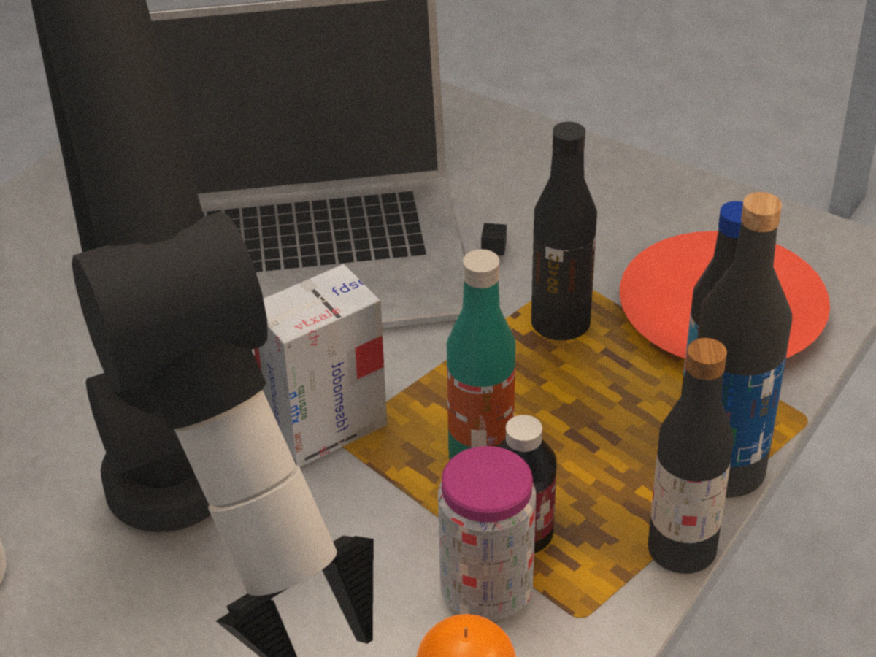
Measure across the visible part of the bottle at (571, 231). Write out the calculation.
Real span: about 5.9 cm
Edge pixels: (534, 230), (596, 232)
Apparent span = sqrt((596 - 534)^2 + (232 - 230)^2) = 62 px
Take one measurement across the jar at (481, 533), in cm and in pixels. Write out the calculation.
Real span: about 7.6 cm
Edge pixels: (439, 533), (533, 533)
Apparent span = 533 - 439 = 94 px
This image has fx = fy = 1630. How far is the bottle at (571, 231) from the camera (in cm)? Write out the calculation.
Distance = focal length * real span / apparent span = 1630 * 5.9 / 62 = 155.1 cm
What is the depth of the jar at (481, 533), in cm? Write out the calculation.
Distance = focal length * real span / apparent span = 1630 * 7.6 / 94 = 131.8 cm
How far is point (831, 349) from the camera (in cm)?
160.1
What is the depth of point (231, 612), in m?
1.005
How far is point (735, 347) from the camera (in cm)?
133.8
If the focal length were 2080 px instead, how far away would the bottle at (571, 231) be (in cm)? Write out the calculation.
Distance = focal length * real span / apparent span = 2080 * 5.9 / 62 = 197.9 cm
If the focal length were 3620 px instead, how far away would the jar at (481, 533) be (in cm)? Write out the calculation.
Distance = focal length * real span / apparent span = 3620 * 7.6 / 94 = 292.7 cm
